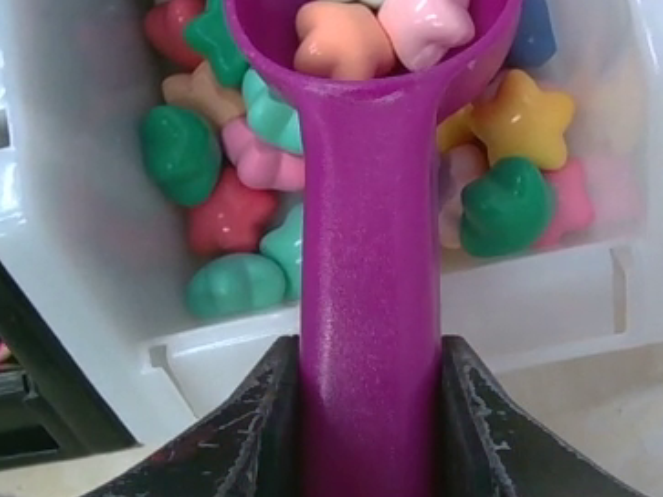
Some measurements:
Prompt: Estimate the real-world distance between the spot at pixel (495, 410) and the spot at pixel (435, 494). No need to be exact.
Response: 2 cm

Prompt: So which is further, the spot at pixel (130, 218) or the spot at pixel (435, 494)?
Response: the spot at pixel (130, 218)

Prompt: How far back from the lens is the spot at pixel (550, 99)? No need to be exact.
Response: 17 cm

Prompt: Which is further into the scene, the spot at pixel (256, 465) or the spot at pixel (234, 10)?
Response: the spot at pixel (234, 10)

